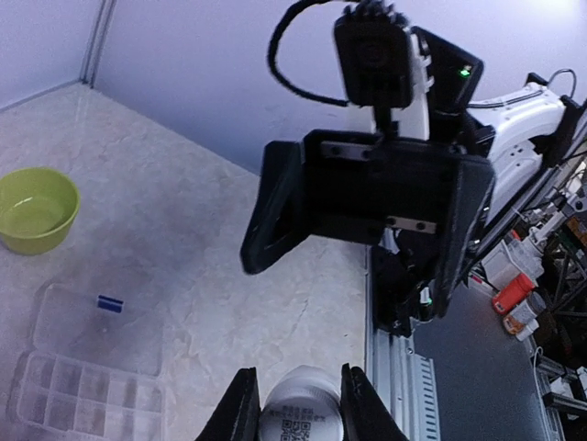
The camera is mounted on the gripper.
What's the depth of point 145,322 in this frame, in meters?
0.296 m from the camera.

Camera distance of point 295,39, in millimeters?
537 mm.

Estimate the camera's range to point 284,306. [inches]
It's 15.9 in away.

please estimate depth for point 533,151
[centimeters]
Somewhere near 35.9 cm.

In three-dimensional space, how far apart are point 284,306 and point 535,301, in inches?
23.2 in

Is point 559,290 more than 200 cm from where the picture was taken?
yes

